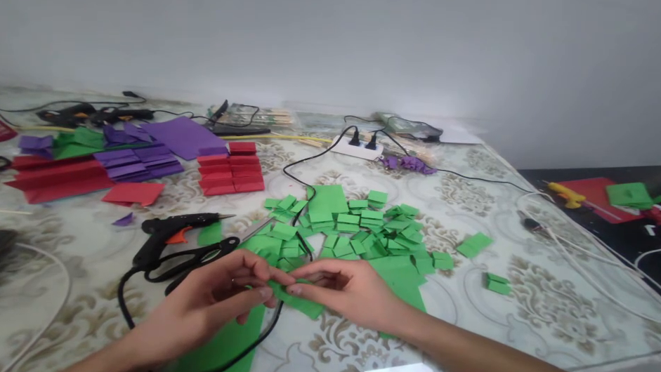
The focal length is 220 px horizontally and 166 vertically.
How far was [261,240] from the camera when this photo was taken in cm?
33.8

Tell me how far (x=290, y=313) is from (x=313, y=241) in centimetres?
13.7

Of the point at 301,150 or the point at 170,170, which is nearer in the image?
the point at 170,170

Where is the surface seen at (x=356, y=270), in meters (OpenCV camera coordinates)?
(0.029, 0.124, 0.235)

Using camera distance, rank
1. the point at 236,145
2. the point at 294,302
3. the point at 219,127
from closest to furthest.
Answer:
the point at 294,302, the point at 236,145, the point at 219,127

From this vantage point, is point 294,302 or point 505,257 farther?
point 505,257

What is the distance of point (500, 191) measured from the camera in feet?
1.83

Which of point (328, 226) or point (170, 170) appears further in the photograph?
point (170, 170)

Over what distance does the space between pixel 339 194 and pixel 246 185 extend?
17.9 centimetres

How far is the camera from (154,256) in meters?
0.29

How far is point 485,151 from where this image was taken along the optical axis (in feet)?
2.36

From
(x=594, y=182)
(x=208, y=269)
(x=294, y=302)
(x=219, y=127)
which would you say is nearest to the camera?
(x=208, y=269)

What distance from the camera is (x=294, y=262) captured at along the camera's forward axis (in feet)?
1.04

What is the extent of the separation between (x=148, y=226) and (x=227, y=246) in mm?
118

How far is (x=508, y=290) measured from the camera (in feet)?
1.10

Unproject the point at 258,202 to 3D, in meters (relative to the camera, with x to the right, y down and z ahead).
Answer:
(-0.134, 0.042, 0.414)

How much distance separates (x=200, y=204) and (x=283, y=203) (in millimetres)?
147

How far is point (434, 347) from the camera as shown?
19.6 centimetres

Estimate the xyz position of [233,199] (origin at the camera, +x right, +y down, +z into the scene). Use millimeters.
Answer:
(-180, 35, 414)

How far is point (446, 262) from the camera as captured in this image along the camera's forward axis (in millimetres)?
357

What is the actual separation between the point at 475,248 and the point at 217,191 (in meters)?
0.50

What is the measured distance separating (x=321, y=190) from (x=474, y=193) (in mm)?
380

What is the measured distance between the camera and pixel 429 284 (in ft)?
1.07
